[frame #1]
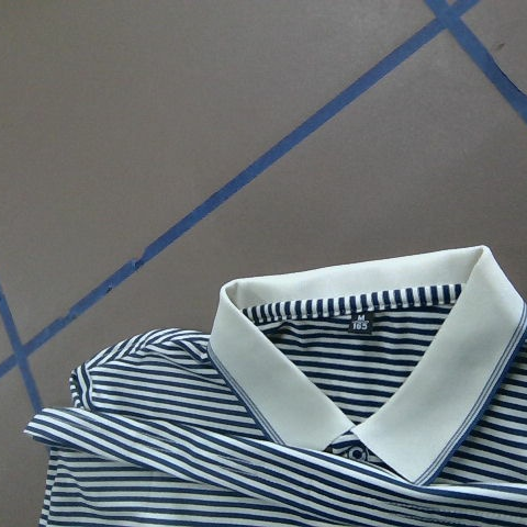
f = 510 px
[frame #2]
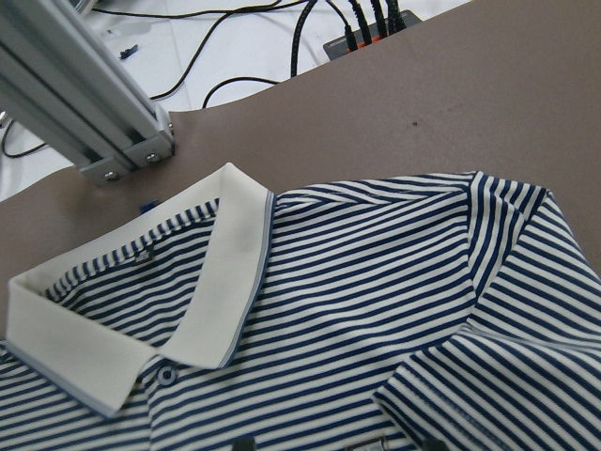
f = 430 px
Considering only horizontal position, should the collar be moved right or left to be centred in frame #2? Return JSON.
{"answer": "right"}
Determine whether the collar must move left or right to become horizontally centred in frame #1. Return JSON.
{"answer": "left"}
